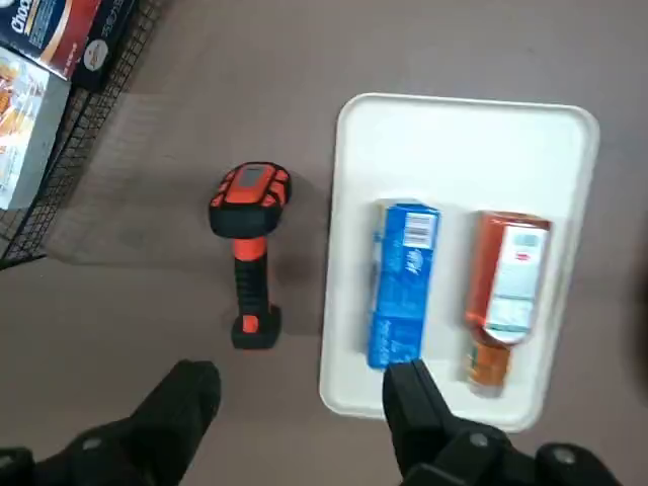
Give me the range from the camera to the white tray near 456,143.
Roughly 41.6 cm.
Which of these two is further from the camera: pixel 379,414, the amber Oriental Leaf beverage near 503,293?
Pixel 379,414.
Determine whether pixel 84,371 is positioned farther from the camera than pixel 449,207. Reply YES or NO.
YES.
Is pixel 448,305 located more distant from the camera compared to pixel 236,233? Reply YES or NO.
YES.
